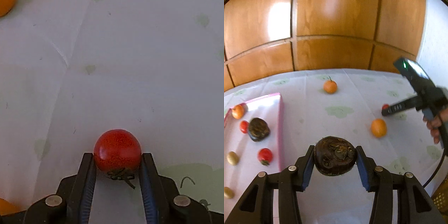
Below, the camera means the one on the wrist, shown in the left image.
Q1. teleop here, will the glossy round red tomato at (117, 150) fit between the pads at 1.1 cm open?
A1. no

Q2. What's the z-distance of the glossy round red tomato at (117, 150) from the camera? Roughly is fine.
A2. 0.11 m

